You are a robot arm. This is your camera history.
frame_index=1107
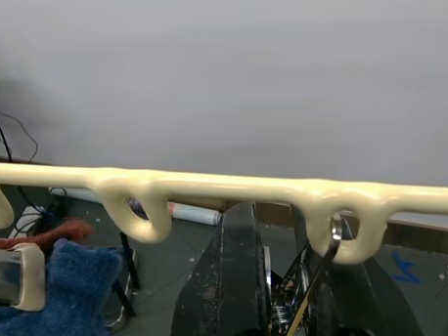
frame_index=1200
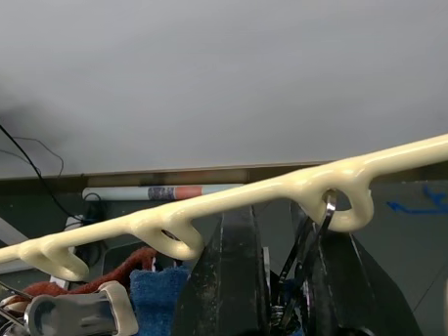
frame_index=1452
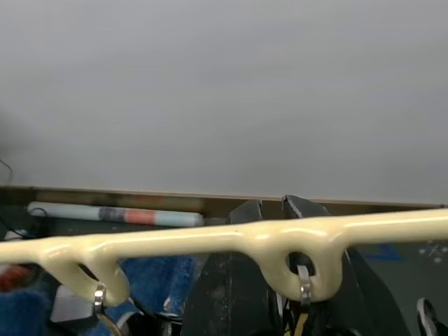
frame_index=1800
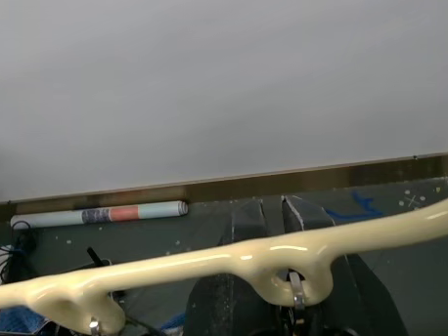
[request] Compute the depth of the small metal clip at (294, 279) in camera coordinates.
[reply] About 6.3 centimetres
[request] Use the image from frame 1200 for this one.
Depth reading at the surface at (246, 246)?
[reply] About 7.4 centimetres
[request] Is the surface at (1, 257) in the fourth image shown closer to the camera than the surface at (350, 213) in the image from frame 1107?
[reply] Nope
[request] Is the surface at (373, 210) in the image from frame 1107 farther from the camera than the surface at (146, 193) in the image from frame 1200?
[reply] Nope
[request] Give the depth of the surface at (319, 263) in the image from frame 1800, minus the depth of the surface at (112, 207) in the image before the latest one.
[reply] -107.1 centimetres
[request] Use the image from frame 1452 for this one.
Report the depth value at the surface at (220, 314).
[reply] About 6.1 centimetres
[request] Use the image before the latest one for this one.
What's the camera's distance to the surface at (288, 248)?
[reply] About 6.2 centimetres
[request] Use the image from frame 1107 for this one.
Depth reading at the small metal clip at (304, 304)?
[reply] About 7.4 centimetres
